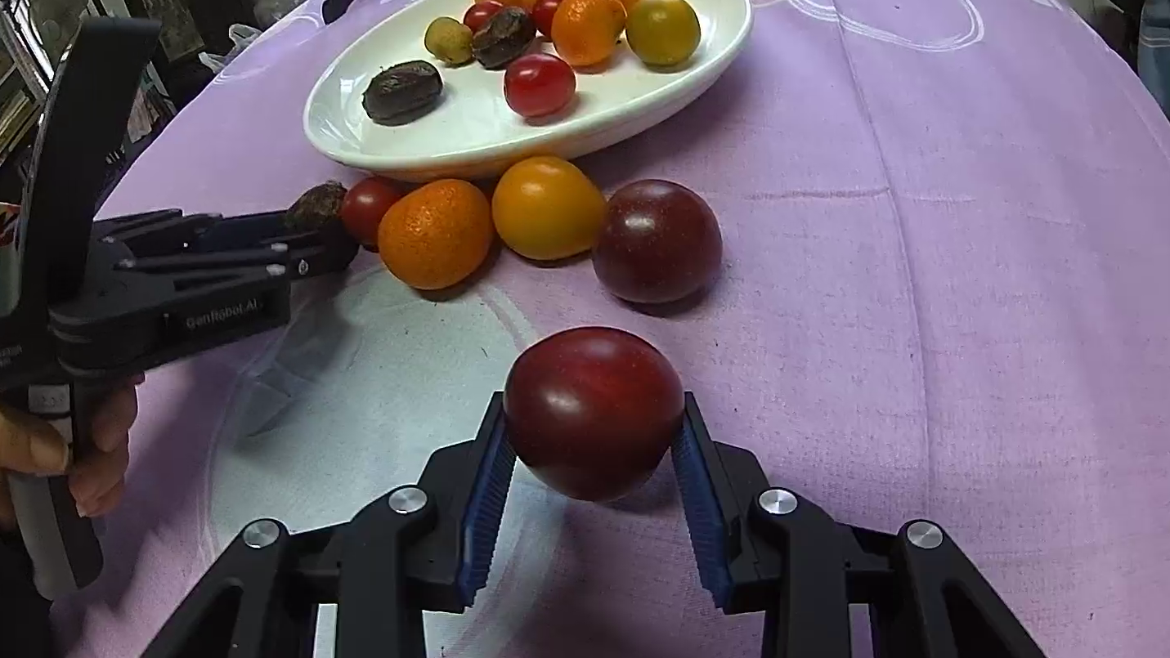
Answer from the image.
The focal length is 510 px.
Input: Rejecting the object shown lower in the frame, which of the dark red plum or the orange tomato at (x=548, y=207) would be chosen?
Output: the orange tomato
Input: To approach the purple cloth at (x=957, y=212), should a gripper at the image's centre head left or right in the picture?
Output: right
